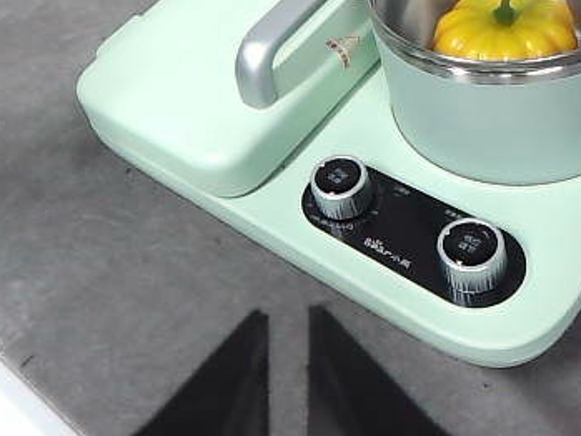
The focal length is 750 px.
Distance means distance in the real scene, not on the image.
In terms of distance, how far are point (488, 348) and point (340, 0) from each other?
0.759ft

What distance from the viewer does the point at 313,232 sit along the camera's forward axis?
42.5 centimetres

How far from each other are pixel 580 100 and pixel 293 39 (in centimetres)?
17.5

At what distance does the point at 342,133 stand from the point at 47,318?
0.233 m

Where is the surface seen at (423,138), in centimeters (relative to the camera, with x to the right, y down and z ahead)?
(7.6, -4.5, 42.4)

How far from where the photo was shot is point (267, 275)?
0.485 metres

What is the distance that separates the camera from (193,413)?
0.090 meters

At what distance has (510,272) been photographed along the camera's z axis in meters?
0.379

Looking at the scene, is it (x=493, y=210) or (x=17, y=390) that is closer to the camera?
(x=493, y=210)

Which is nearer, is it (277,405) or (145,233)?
(277,405)

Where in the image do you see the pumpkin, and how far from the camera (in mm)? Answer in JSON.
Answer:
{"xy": [503, 25], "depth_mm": 415}

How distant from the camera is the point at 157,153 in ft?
1.528

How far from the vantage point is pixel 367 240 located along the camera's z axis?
1.352 feet

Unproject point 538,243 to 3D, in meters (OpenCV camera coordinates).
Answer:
(0.126, 0.013, 0.387)

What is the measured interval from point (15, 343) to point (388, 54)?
12.15 inches

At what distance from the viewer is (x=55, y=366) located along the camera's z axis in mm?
486

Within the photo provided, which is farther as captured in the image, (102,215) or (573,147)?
(102,215)

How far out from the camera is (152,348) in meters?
0.475
